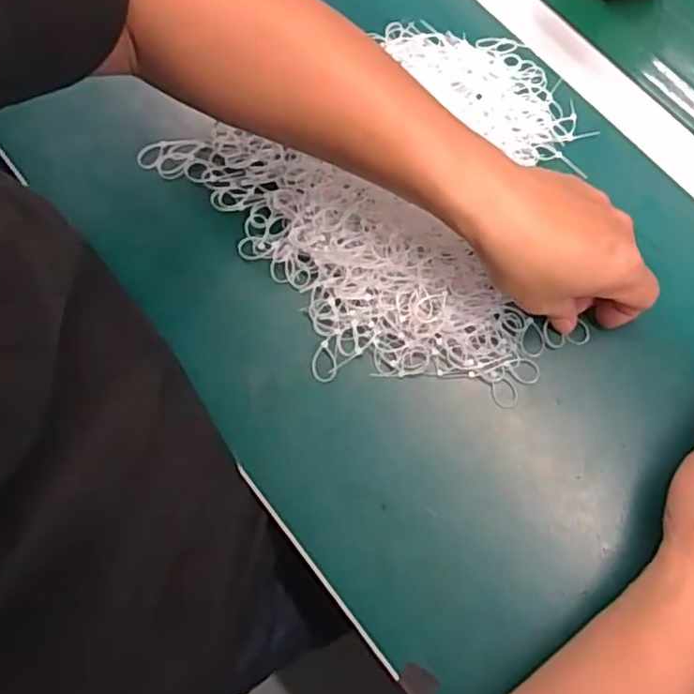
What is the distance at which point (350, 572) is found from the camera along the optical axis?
389 mm

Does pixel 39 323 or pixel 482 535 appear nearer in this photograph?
pixel 39 323

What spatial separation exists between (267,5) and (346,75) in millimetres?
50

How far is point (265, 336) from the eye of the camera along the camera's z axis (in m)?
0.429

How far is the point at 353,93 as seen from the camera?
305mm

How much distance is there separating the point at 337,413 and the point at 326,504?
0.051m

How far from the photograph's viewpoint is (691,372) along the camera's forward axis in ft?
1.274

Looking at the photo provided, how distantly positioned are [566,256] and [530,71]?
0.688ft

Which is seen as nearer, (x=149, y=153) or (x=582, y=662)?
(x=582, y=662)

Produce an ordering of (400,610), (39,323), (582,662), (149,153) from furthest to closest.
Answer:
(149,153) → (400,610) → (582,662) → (39,323)

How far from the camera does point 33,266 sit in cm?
29.5

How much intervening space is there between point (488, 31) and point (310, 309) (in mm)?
256

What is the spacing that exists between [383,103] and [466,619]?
28.0 centimetres

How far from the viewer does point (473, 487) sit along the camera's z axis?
1.285 feet

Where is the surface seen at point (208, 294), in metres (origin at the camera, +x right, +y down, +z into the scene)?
(-0.085, -0.037, 0.442)

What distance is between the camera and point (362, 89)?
0.306 meters

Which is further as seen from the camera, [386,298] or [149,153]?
[149,153]

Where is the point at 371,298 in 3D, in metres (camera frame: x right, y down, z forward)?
(0.018, -0.031, 0.407)

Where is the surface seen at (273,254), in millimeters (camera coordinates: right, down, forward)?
(-45, -62, 434)

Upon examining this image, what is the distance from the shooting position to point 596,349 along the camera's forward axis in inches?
15.93

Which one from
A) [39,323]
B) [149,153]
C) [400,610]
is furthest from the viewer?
[149,153]

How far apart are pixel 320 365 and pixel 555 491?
16.1 centimetres

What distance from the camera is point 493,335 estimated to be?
40.3cm
